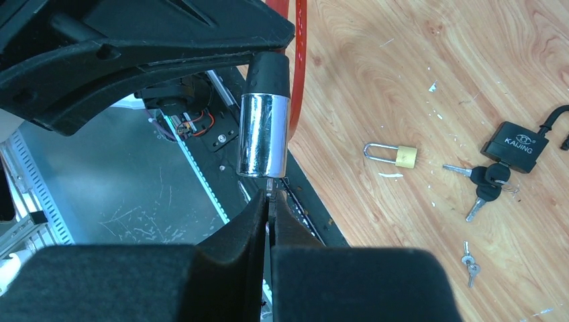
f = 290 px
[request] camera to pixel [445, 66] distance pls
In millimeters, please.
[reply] It's roughly 403 mm from the lens.
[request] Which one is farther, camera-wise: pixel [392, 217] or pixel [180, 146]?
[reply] Pixel [180, 146], by depth.
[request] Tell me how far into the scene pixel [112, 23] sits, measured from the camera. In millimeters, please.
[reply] Estimated at 117 mm.
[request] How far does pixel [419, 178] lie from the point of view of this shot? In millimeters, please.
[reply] Depth: 417 mm.
